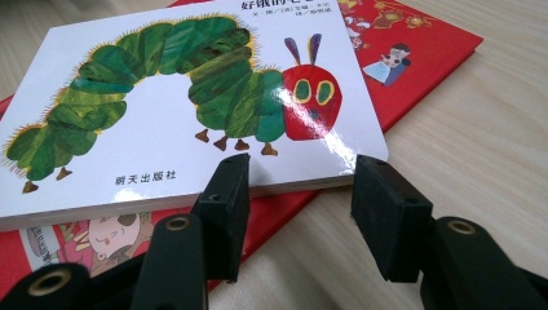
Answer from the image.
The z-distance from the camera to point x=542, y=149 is 5 inches.
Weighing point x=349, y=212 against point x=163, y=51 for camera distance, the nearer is point x=349, y=212.
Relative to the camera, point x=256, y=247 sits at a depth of 4 inches.
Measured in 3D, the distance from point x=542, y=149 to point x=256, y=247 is 5 inches.
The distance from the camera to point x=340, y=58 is 5 inches.
